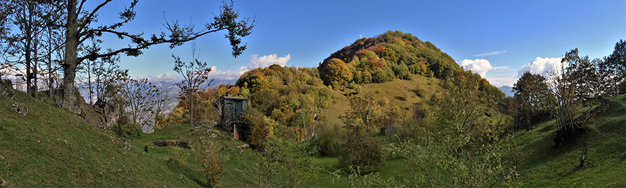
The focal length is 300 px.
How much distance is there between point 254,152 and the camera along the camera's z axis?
83.0 ft

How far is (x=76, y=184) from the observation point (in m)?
7.34

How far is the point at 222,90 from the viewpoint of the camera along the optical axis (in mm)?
49406

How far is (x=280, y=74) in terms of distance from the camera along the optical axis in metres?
57.4

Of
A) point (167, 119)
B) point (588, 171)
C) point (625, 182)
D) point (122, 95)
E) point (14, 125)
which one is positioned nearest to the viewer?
point (14, 125)

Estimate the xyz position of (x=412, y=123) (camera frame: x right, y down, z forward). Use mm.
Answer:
(10955, 3245, 32875)

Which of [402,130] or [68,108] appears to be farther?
[402,130]

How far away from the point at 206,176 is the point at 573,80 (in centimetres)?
2380

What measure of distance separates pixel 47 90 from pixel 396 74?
224 ft

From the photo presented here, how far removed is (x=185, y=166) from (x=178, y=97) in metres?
29.4

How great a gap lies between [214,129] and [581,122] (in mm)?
27041

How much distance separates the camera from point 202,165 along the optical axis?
1488 cm

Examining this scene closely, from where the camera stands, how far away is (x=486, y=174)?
7.33 meters

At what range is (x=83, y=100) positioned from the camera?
2441 centimetres

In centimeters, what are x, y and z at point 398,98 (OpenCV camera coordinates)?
(1808, 95, 6303)

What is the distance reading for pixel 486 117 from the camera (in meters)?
19.6

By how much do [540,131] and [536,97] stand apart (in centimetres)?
370

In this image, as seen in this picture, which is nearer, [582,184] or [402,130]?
[582,184]

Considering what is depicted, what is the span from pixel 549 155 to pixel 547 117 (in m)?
13.1

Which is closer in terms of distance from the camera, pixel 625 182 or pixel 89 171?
pixel 89 171

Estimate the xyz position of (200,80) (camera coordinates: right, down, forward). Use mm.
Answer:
(-11996, -1448, 31984)

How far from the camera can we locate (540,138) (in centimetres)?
2180

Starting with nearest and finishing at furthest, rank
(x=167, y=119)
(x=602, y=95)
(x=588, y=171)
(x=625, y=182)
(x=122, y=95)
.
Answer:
1. (x=625, y=182)
2. (x=588, y=171)
3. (x=602, y=95)
4. (x=122, y=95)
5. (x=167, y=119)
